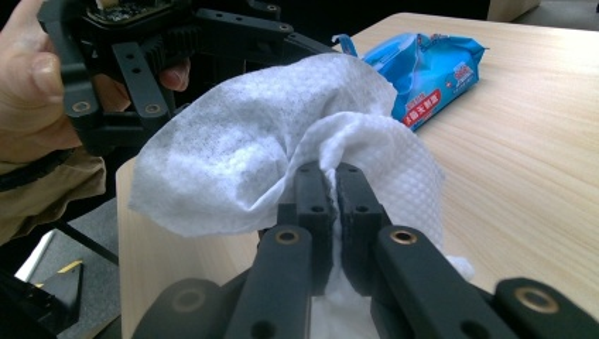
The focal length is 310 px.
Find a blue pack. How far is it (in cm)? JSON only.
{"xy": [427, 64], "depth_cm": 33.2}
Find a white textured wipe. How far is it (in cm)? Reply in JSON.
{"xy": [294, 115], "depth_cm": 10.9}
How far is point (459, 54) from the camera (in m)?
0.337
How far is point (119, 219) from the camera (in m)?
0.384
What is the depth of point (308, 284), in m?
0.057
